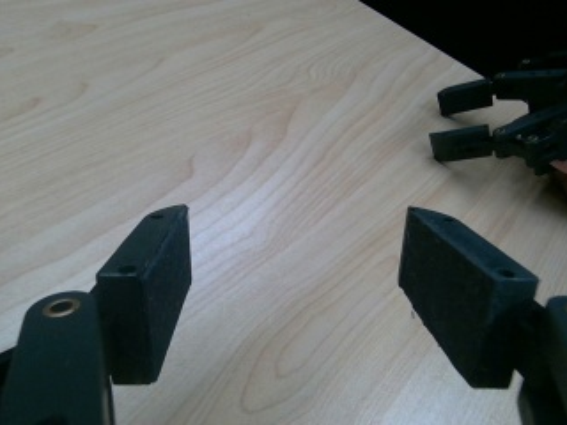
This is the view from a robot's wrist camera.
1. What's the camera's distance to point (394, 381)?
7.5 in
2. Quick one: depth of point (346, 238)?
9.2 in
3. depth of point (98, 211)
7.9 in
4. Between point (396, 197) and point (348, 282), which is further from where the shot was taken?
Point (396, 197)
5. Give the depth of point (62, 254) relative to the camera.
7.1 in
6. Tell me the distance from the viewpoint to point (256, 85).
11.9 in
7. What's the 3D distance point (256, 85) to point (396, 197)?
5.4 in
